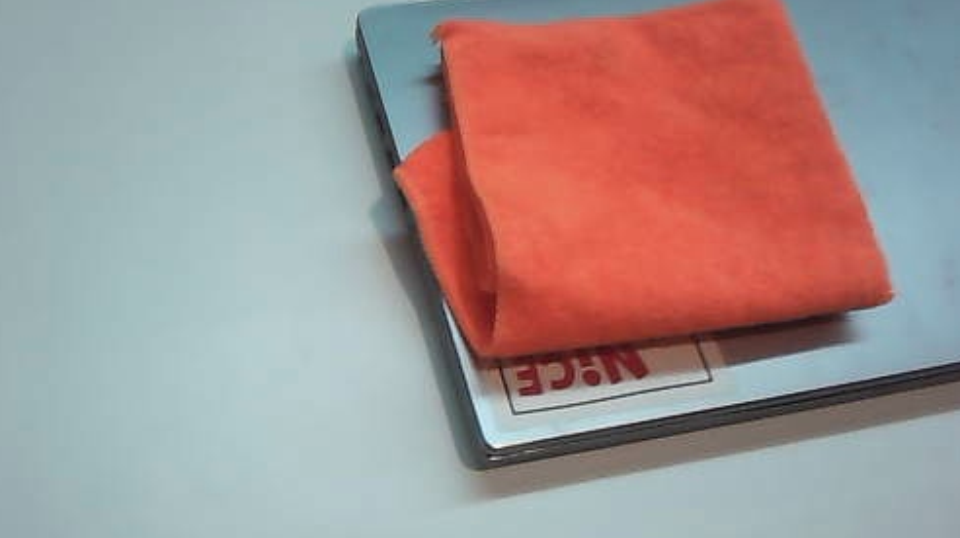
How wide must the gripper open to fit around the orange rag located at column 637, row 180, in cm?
Roughly 17.5 cm.

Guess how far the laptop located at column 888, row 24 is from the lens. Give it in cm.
Roughly 43.3 cm.

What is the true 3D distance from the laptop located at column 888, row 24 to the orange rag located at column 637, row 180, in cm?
Roughly 18.8 cm.

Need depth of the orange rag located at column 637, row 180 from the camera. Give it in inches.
Roughly 14.0 in.

